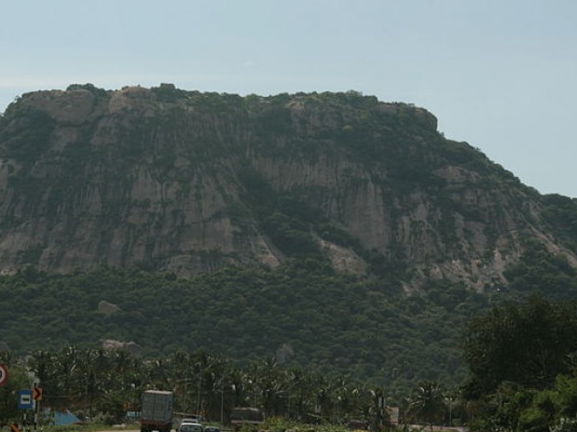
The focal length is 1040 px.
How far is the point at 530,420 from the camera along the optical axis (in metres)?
67.6

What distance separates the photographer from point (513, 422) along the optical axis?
74.3m

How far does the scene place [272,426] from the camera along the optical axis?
79.8 meters

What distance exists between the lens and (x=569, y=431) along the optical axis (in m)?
57.0

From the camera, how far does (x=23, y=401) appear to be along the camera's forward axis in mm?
39215

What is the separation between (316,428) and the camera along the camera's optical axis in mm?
72799

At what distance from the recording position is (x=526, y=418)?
6845 cm

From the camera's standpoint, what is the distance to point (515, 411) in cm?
7567

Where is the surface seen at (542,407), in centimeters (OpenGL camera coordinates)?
(1673, -1261, -6912)

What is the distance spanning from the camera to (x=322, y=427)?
70.9 m
